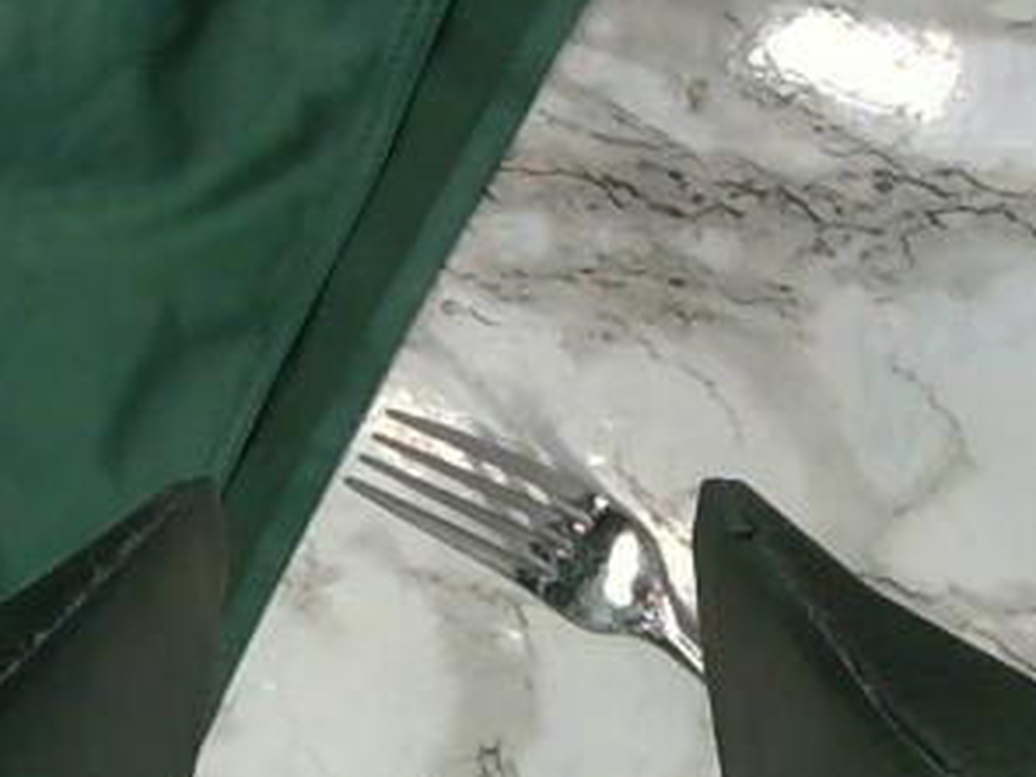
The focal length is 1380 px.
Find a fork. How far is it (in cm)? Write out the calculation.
Pixel: (544, 526)
Opposite edges: (519, 583), (580, 481)
Span in pixels = sqrt((580 - 519)^2 + (583 - 481)^2) = 119 px
Physical span: about 2.6 cm
Depth = focal length * physical span / span in pixels = 1380 * 2.6 / 119 = 30.2 cm
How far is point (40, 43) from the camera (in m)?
0.340
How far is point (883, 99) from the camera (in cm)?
26.2
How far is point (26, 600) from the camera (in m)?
0.109
